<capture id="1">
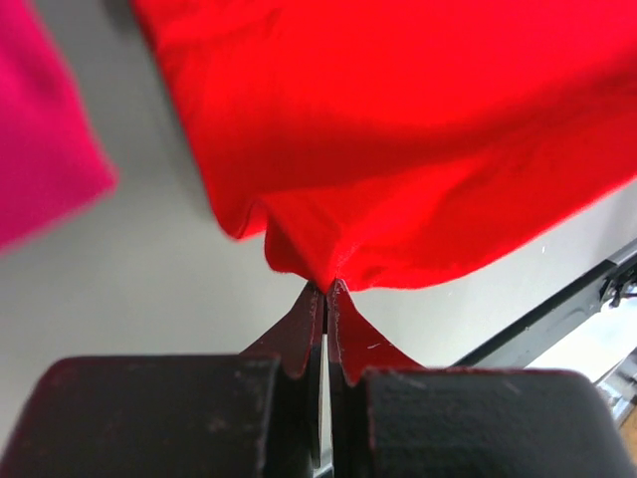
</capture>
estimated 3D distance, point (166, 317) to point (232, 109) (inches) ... 4.6
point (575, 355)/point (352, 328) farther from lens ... point (575, 355)
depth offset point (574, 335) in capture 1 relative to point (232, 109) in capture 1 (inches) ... 20.1
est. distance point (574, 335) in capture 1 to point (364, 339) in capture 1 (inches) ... 29.4
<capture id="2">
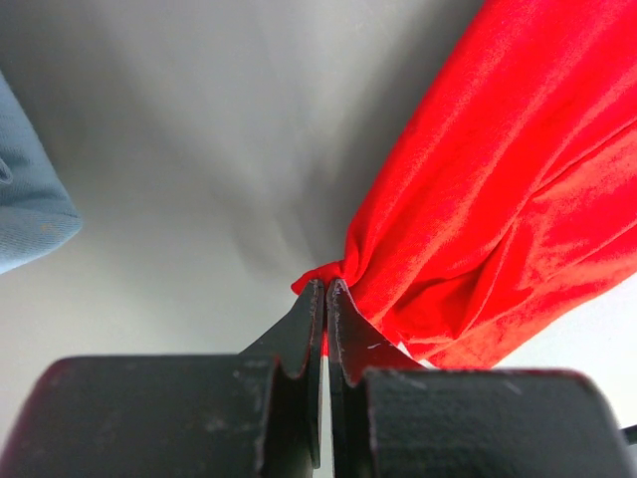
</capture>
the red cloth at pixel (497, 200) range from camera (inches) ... 6.6
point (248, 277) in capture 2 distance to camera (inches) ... 7.6
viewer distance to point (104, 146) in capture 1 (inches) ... 5.9
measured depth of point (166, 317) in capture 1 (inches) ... 8.3
